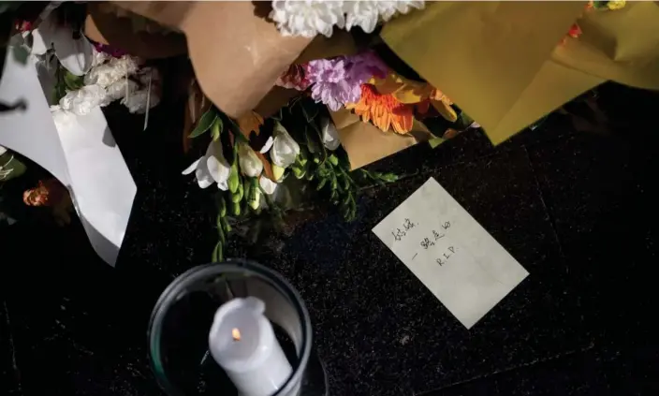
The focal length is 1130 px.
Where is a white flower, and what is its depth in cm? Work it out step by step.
Pixel: (111, 71)
Endpoints: (84, 81), (138, 60)
Size in the image = √((138 − 84)² + (81 − 60)²) = 58 px
True size ≈ 5.6 cm
Depth = focal length × true size / size in the image = 1130 × 5.6 / 58 = 109.1 cm
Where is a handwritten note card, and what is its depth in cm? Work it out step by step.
Pixel: (449, 253)
Endpoints: (401, 204), (500, 300)
Size in the image = √((500 − 401)² + (300 − 204)²) = 138 px
True size ≈ 14.7 cm
Depth = focal length × true size / size in the image = 1130 × 14.7 / 138 = 120.4 cm
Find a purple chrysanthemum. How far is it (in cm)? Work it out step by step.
Pixel: (343, 78)
Endpoints: (311, 89), (383, 63)
Size in the image = √((383 − 311)² + (89 − 63)²) = 77 px
True size ≈ 6.7 cm
Depth = focal length × true size / size in the image = 1130 × 6.7 / 77 = 98.3 cm
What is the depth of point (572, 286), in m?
1.204
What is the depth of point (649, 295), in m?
1.201
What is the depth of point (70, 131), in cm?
115.2
